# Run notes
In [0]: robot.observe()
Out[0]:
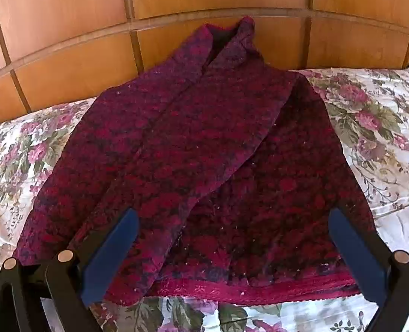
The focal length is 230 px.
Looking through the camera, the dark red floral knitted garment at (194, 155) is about 22.6 cm away.
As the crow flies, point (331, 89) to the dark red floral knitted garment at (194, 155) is 32.7 cm.
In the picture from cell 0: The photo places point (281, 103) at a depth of 28.3 cm.
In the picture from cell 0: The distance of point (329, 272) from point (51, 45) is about 64.9 cm.
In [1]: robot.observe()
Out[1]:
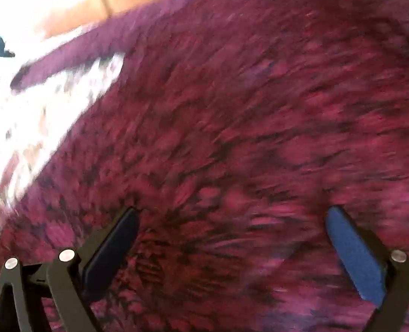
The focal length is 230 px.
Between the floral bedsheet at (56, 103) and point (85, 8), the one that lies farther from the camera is point (85, 8).
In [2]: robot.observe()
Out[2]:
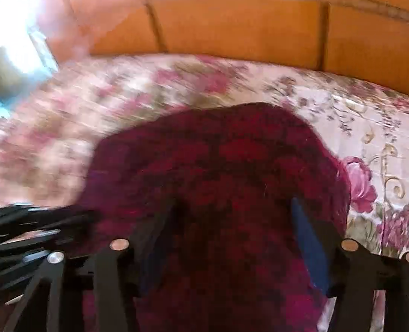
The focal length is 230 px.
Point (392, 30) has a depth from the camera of 21.4 cm.
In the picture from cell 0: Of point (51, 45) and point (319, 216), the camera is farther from point (51, 45).
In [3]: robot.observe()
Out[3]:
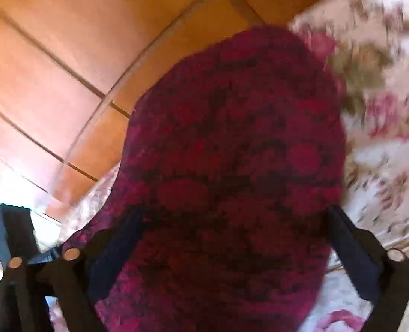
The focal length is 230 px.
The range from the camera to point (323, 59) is 21.4 cm.
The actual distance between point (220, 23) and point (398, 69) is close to 28.3 cm.
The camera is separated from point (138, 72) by 41.6 cm.
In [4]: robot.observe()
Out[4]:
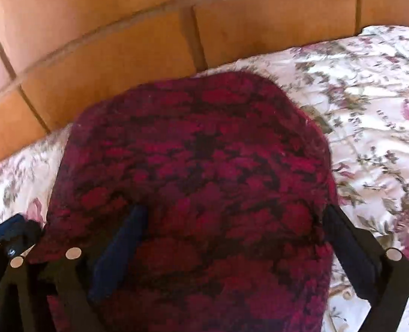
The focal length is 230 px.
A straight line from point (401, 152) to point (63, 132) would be 45.0 cm long.
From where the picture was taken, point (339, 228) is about 8.4 cm away.
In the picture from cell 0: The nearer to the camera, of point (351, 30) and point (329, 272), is point (329, 272).
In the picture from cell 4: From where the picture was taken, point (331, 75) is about 25.0 cm away.
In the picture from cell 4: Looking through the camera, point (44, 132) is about 38.2 cm away.
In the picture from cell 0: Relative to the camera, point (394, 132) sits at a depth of 28.6 cm.
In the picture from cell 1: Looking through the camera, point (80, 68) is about 26.3 cm away.
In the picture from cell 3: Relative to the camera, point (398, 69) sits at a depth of 14.0 cm.
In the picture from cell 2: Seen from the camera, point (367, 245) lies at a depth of 17.8 cm.
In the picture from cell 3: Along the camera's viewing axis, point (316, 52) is 22.5 cm out.
